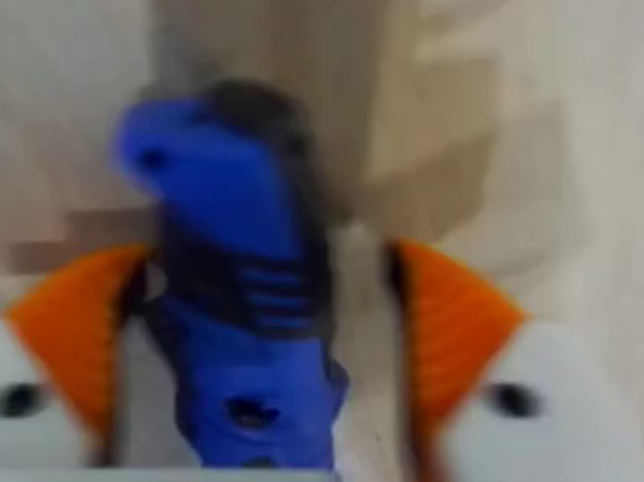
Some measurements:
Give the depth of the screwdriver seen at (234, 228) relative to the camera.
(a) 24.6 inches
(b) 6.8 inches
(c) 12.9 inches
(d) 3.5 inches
b
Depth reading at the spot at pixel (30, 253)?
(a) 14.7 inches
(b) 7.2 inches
b
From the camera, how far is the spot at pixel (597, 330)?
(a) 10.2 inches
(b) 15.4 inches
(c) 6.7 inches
a
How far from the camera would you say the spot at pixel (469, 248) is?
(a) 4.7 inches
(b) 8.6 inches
b
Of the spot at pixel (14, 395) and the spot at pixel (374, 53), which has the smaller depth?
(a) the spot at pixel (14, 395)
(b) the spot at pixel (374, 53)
a
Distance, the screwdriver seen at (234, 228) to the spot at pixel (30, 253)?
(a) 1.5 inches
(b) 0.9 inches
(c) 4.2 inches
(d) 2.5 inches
d
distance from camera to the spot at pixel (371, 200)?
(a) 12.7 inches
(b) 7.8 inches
b
